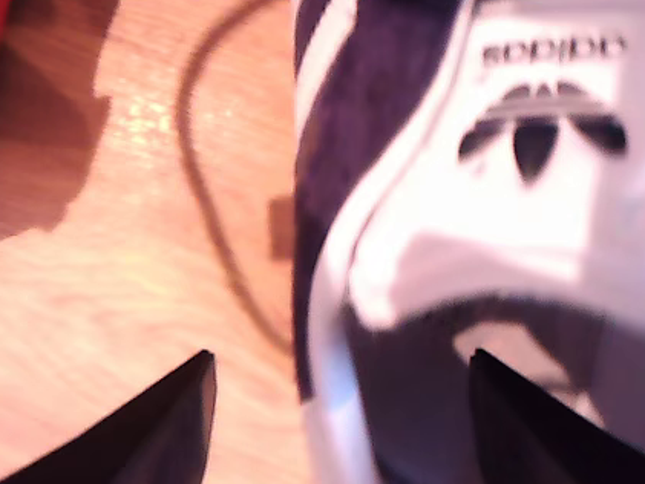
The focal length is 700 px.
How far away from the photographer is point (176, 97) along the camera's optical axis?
0.19 meters

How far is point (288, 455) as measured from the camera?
0.22 meters

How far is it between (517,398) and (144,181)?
0.12 metres

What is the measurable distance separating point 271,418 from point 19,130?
11.0 cm

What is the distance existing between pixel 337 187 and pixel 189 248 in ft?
0.34

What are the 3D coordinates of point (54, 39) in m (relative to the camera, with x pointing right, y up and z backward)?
(-0.071, 0.054, -0.184)

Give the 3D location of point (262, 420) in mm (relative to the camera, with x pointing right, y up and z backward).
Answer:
(-18, -54, -213)

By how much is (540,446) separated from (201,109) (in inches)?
4.97

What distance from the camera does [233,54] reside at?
0.594 ft

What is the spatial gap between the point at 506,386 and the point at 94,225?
13.1cm

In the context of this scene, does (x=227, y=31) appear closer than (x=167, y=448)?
No

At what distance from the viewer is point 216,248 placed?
0.20 meters

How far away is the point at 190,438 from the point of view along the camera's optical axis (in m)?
0.11

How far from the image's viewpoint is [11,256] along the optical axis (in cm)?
20.5

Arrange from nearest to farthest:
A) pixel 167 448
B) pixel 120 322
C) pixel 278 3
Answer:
1. pixel 167 448
2. pixel 278 3
3. pixel 120 322

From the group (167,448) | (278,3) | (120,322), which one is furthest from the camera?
(120,322)

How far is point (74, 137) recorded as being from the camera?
192 mm

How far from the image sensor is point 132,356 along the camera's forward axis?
21.1cm

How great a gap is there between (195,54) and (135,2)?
0.02m

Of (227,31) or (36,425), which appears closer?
(227,31)

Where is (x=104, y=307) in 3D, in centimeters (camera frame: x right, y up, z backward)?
(-6.4, -1.9, -20.7)

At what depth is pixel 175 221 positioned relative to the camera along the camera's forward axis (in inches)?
7.75

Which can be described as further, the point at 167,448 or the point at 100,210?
the point at 100,210
